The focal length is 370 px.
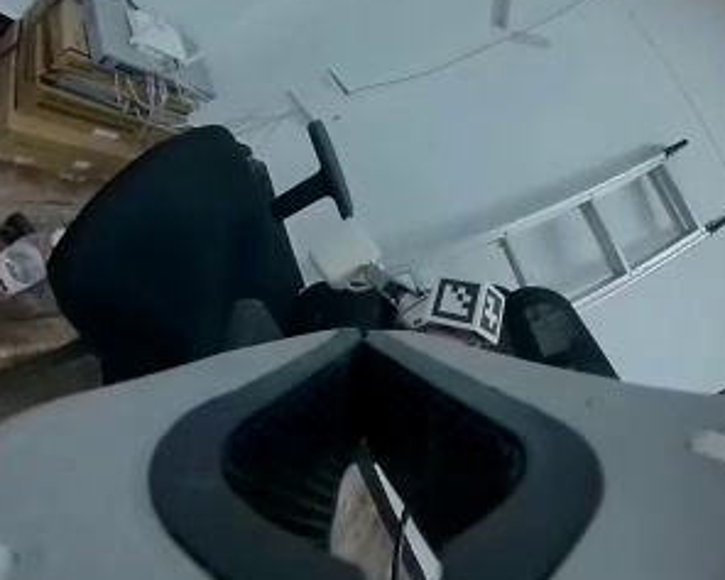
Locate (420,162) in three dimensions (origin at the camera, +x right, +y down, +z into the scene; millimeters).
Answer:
(247, -521, 1486)

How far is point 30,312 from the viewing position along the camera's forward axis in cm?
69.4

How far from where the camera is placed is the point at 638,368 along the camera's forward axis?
1420 millimetres

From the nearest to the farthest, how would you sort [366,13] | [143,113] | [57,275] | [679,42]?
[57,275] → [143,113] → [366,13] → [679,42]

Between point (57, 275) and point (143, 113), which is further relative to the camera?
point (143, 113)

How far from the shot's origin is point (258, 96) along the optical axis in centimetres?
126.8

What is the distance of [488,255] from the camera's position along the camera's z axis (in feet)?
4.73

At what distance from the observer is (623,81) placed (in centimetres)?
124.7

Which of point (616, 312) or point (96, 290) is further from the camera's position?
point (616, 312)

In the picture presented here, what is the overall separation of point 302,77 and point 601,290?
1.42m

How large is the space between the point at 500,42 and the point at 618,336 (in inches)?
52.61

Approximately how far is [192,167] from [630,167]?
5.159 ft

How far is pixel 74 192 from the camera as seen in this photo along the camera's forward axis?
85.7cm

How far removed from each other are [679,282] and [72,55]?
2.13m

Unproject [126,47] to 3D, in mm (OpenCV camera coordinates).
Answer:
(-554, -508, 629)

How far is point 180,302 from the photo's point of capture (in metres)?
0.48

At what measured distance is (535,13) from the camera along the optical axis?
116.9 centimetres

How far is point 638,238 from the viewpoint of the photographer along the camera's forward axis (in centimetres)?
138.8

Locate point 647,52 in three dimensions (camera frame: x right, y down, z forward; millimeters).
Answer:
(1320, -939, 1189)

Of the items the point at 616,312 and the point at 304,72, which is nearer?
the point at 304,72

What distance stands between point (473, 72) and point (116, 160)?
1411mm

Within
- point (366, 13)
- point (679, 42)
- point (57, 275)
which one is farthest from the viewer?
point (679, 42)

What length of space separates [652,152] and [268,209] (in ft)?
5.18
